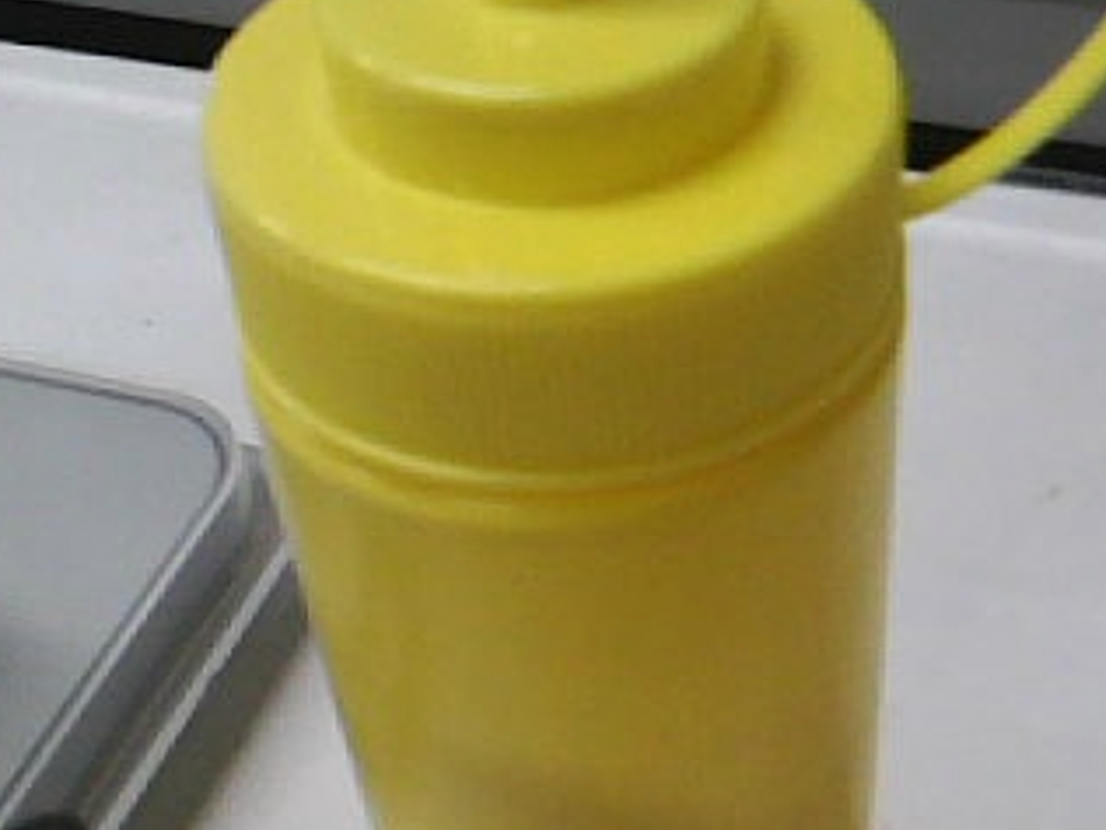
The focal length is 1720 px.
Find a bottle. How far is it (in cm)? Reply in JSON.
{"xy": [558, 155], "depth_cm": 13.0}
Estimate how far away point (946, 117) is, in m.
0.421
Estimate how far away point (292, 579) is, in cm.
32.7
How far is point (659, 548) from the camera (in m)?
0.144
